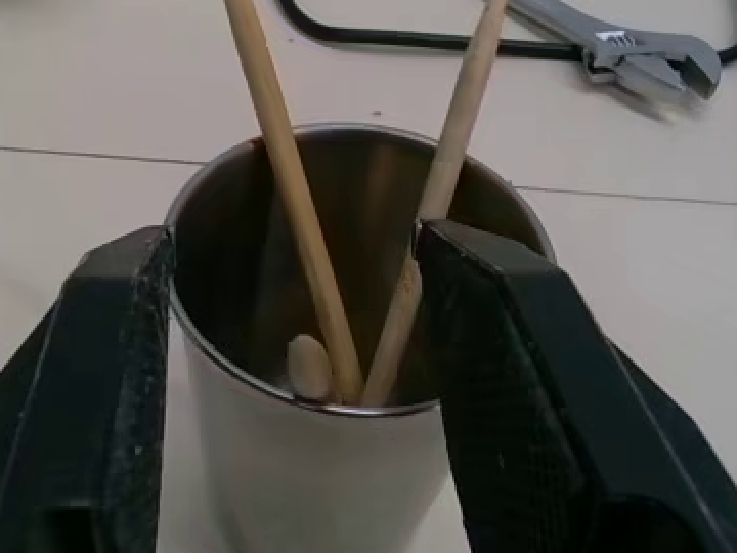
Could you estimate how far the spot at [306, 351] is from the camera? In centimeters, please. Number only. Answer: 15.1
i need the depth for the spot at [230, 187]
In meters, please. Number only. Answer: 0.143
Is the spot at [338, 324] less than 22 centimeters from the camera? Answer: Yes.
